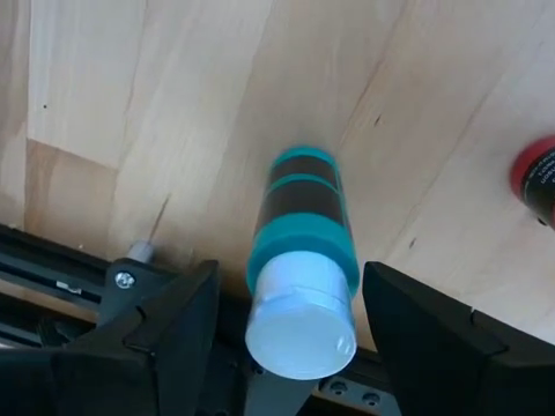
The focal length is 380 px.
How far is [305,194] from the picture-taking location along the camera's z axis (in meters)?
0.125

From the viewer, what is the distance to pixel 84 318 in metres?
0.224

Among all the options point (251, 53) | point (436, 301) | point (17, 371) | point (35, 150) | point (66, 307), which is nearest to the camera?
point (17, 371)

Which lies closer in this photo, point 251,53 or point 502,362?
point 502,362

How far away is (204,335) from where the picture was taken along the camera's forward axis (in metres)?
0.086

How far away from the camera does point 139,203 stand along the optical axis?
0.189 m

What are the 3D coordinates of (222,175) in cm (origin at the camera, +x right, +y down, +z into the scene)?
(-2.7, -1.6, 17.9)

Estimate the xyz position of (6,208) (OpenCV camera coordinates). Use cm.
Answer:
(-14.9, 0.0, 19.5)

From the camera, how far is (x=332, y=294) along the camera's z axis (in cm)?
9.0

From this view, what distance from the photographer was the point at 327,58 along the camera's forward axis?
0.153m

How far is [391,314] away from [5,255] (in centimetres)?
19.6

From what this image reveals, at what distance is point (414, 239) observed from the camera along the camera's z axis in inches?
7.47

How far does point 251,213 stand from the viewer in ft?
0.617

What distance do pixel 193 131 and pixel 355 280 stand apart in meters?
0.104

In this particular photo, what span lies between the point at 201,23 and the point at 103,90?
0.054 m

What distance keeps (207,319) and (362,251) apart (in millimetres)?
121

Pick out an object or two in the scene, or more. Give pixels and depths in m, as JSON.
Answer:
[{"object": "silver screw", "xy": [123, 277], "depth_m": 0.179}]

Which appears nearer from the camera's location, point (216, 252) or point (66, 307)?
point (216, 252)
